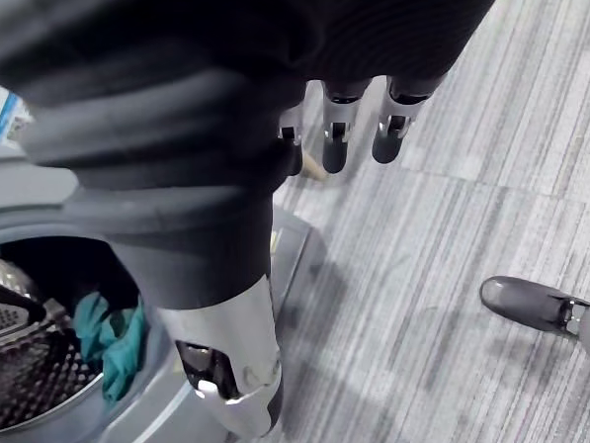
Say which is more distant from the camera: the surface at [390, 15] or the surface at [344, 436]. Reply in plain English.
The surface at [344, 436].
Could you check which is nearer to the camera, the surface at [530, 196] or the surface at [9, 433]? Reply in plain English.
That would be the surface at [9, 433].
quick q: the surface at [467, 306] farther from cam than the surface at [88, 325]? Answer yes or no.
yes
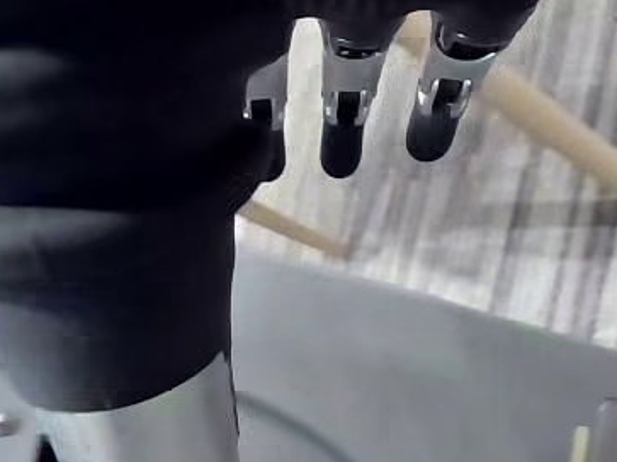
Say which is more distant from the camera: the surface at [133, 374] or the surface at [335, 99]. Reply in plain English.
The surface at [335, 99].
Could you check which is nearer to the camera, the surface at [582, 328] or the surface at [359, 335]? Reply in plain English.
That would be the surface at [359, 335].
quick q: the surface at [441, 357] farther from cam than the surface at [347, 170]? Answer yes or no.
yes
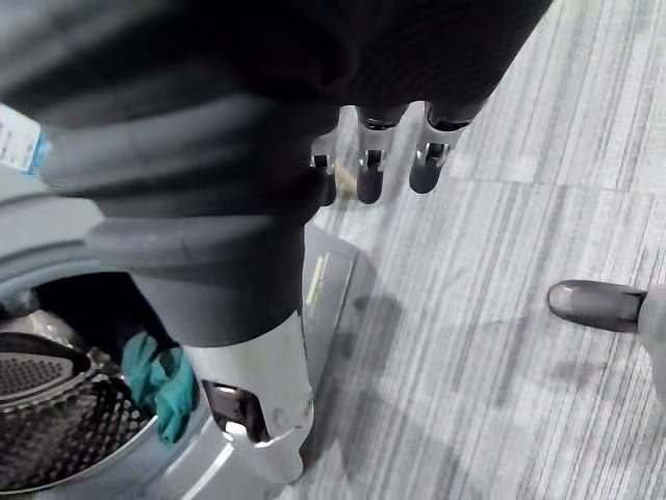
Say which is more distant from the camera: the surface at [274, 354] or the surface at [602, 30]. Reply in plain English.
The surface at [602, 30].
Could you check which is nearer to the camera, the surface at [463, 266] or the surface at [50, 241]? Reply in plain English.
That would be the surface at [50, 241].
quick q: the surface at [95, 435] farther from cam than the surface at [491, 127]? Answer yes or no.
no
